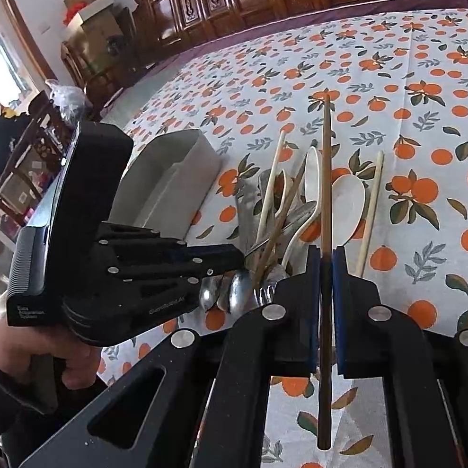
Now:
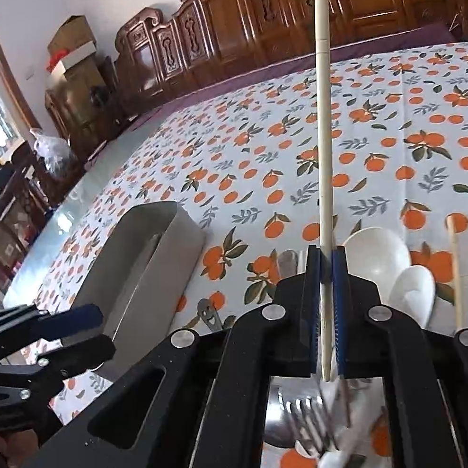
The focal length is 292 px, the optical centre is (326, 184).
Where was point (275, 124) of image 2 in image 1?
[291, 69]
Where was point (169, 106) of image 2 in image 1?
[187, 54]
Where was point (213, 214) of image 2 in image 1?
[230, 143]
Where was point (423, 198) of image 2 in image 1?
[415, 135]
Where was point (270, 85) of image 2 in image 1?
[288, 35]
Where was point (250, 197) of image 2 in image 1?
[264, 128]
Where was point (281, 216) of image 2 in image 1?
[291, 144]
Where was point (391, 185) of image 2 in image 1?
[389, 123]
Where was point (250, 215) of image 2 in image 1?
[263, 143]
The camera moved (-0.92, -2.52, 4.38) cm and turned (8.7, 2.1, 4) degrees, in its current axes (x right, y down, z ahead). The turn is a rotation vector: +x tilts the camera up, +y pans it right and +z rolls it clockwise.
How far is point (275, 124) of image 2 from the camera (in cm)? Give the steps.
In image 1: (291, 69)
Lens distortion: too large to triangulate
Depth ≈ 47.7 cm
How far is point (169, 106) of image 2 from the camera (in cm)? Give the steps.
In image 1: (187, 54)
Lens distortion: too large to triangulate
Depth ≈ 146.6 cm
